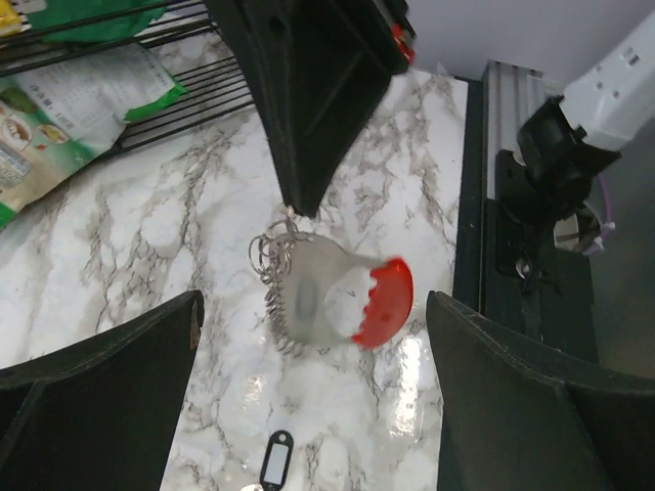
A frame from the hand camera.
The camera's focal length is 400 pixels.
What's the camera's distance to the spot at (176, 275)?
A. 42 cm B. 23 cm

A

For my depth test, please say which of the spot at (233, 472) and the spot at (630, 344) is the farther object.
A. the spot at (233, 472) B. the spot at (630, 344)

B

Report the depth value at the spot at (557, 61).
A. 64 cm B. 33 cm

A

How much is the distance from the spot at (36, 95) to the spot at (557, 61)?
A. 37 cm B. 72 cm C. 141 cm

B

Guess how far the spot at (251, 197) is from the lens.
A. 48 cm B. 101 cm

A

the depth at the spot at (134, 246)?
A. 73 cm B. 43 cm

B

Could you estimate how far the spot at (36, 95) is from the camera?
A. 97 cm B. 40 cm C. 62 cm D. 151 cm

B

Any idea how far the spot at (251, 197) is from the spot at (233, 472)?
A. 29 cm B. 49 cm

A

